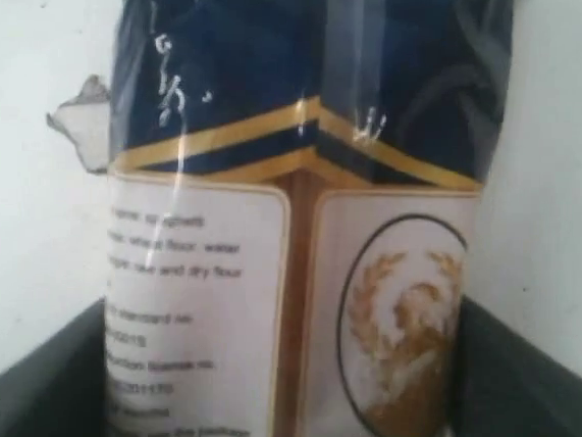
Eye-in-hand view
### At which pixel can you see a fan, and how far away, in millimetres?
This image doesn't seem to have a fan in it.

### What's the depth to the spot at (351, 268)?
77 mm

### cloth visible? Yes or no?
no

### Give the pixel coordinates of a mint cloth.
I can't tell, because I don't see any mint cloth.

